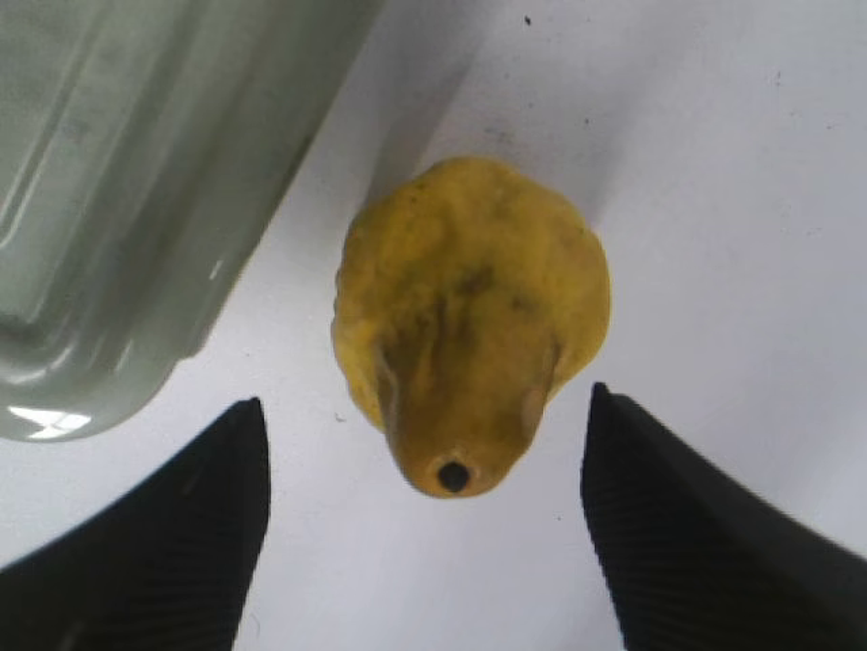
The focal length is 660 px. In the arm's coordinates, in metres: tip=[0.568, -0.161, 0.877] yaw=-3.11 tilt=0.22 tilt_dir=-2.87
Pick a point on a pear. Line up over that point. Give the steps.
Pear: at (468, 311)
Spot straight below the gripper: (430, 440)
Gap right in the image ~ 0.012 m
Gap up in the image ~ 0.018 m
Image right, in the arm's axes = (cos(yaw), sin(yaw)) = (cos(-3.11), sin(-3.11)) = (-1.000, -0.032)
Image up, in the arm's axes = (-sin(yaw), cos(yaw)) = (0.032, -1.000)
Move = gap right * image right + gap up * image up = 0.012 * (-1.000, -0.032) + 0.018 * (0.032, -1.000) = (-0.011, -0.018) m
New position = tip + move = (0.568, -0.161) + (-0.011, -0.018) = (0.557, -0.179) m
Distance to move = sqrt((-0.011)**2 + (-0.018)**2) = 0.021 m
Lined up before moving (within 0.02 m)? 0.021 >= 0.02, so no
